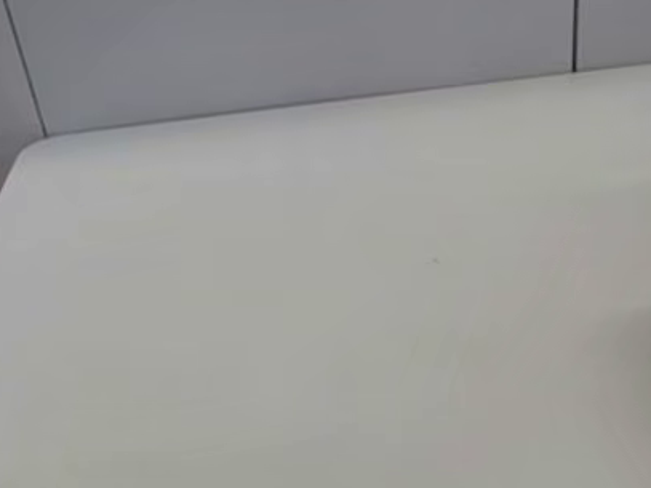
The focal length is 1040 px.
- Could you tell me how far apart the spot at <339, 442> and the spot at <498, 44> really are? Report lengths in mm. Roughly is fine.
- Approximately 389 mm.
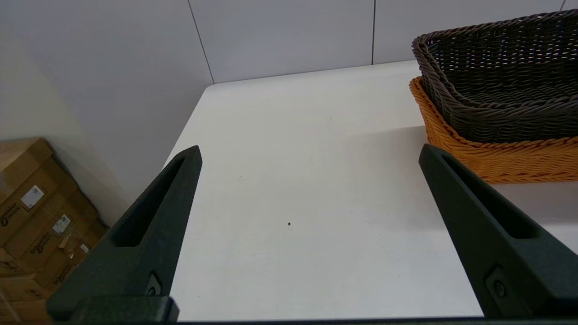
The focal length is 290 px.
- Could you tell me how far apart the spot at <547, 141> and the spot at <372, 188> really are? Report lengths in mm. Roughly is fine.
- Approximately 190 mm.
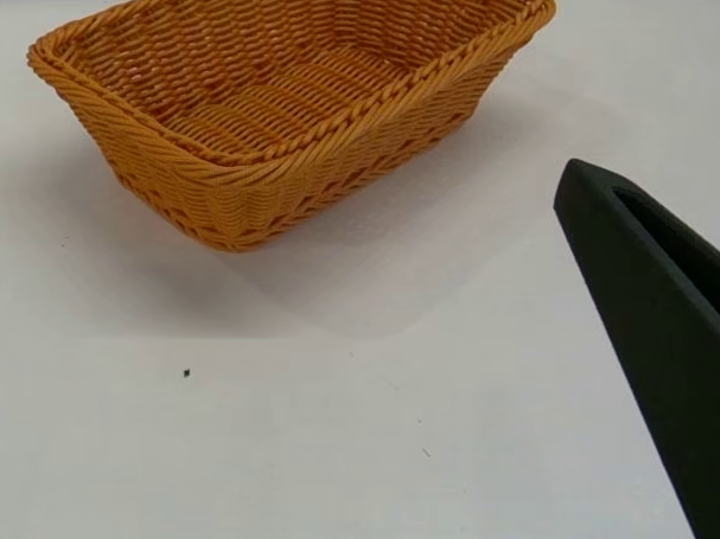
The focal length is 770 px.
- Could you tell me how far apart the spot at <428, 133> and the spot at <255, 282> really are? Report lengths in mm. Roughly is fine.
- Approximately 152 mm.
